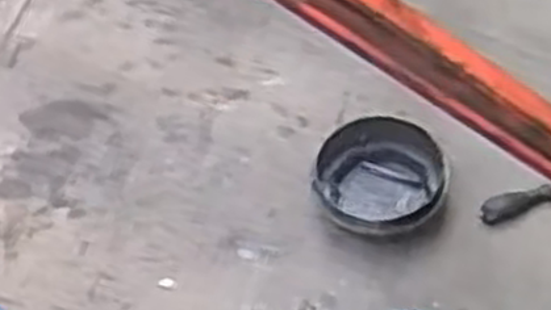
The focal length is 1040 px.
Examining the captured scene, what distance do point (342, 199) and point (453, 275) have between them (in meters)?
0.175

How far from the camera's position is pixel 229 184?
134.6 centimetres

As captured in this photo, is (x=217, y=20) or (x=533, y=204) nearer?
(x=533, y=204)

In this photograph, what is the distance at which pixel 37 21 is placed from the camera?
154.5cm

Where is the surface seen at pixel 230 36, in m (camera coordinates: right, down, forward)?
(-0.062, -0.167, 1.484)

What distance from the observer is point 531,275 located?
3.956 feet

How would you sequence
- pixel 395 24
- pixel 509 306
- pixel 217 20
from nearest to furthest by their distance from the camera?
1. pixel 395 24
2. pixel 509 306
3. pixel 217 20

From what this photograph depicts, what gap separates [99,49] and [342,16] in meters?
0.763

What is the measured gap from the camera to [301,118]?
1385 millimetres

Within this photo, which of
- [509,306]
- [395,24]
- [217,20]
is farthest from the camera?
[217,20]

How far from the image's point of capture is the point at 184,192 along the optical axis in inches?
52.89

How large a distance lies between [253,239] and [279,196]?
0.068m

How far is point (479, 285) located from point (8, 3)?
819mm

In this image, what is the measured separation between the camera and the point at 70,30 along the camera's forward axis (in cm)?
153.0

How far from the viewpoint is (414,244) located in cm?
123.4

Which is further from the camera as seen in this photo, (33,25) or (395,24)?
(33,25)

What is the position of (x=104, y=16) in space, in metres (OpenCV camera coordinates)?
(-0.248, -0.201, 1.541)

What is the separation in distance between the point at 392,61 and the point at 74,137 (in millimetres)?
678

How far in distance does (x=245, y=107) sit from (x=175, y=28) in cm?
18.1

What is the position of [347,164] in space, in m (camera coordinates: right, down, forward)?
(0.091, 0.013, 1.302)

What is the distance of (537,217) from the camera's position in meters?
1.249

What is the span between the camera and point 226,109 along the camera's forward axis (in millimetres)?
1427
